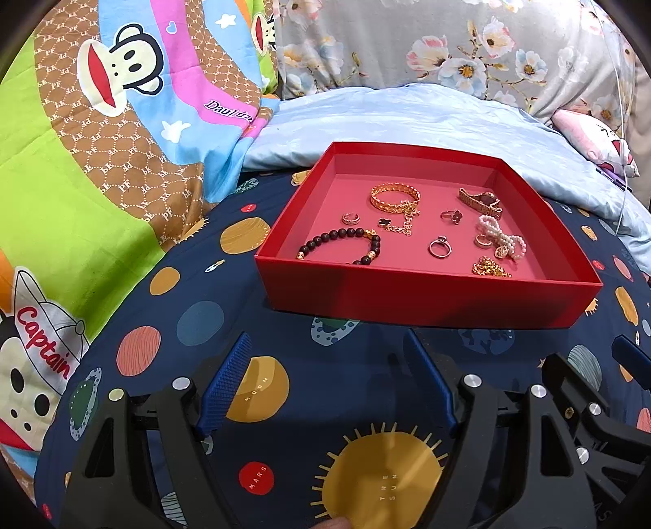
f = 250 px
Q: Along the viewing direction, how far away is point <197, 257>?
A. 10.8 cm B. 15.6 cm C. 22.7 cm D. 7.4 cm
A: C
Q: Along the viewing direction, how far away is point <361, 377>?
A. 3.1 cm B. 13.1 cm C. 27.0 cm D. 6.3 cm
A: B
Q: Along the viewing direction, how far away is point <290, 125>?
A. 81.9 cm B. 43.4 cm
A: B
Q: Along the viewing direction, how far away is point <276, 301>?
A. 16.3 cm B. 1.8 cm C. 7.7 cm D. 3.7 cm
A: A
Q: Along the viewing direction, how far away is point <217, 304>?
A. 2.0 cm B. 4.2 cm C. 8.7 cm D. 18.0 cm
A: D
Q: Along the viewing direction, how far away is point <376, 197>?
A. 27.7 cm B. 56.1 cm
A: A
